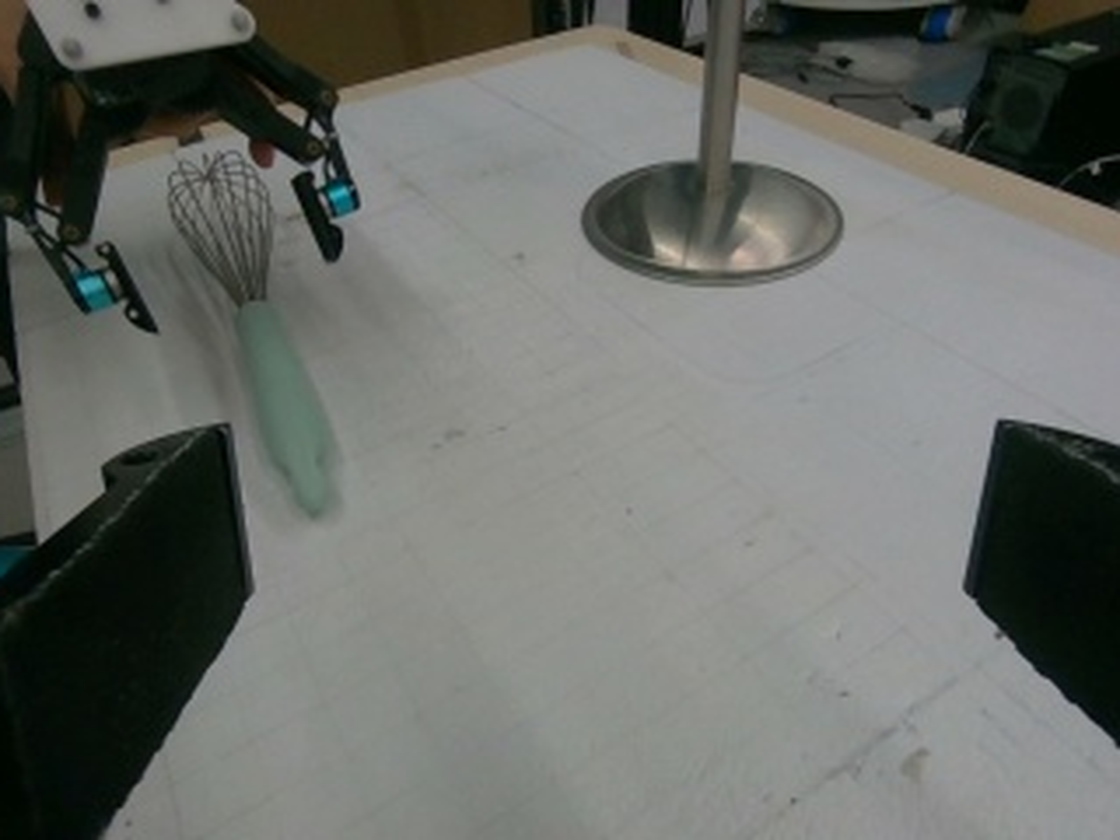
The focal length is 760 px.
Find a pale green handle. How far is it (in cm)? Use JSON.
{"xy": [285, 393], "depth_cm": 32.0}
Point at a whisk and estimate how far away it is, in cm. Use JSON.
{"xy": [222, 215], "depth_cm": 48.7}
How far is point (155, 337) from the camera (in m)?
0.391
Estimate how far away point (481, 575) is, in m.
0.266
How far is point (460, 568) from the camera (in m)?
0.268
